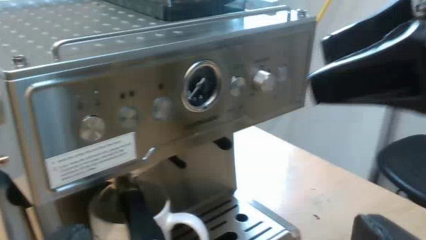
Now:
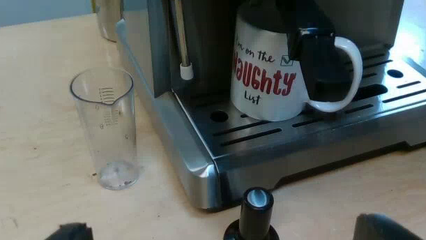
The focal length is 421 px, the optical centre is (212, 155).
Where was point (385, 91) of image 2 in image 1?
[236, 237]
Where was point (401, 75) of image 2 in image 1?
[247, 218]
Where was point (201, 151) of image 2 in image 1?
out of view
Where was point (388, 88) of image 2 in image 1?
[238, 233]
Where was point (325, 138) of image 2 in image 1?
out of view
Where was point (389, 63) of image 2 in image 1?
[235, 208]
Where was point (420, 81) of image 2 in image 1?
[262, 221]
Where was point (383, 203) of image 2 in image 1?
out of view
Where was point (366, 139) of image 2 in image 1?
out of view
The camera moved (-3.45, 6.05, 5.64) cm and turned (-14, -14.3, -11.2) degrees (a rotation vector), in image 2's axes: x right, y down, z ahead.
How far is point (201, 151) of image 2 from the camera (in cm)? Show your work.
In image 1: out of view, so can't triangulate
Depth ~ 38.7 cm
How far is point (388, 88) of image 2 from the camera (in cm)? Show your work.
In image 1: (238, 233)
Lens distortion: small
Without the rotation = (238, 233) rotated by (14, 14.3, 11.2) degrees = (340, 145)
Shift in y = 145 - 88 = 57 px
Pixels from centre = 145 - 155 = -10 px
Depth = (focal length * move down - pixels from centre * move ahead) / shift = (421 * 6.05 - (-10) * 5.64) / 57 = (2547.05 - (-56.4)) / 57 = 2603.45 / 57 = 45.7 cm
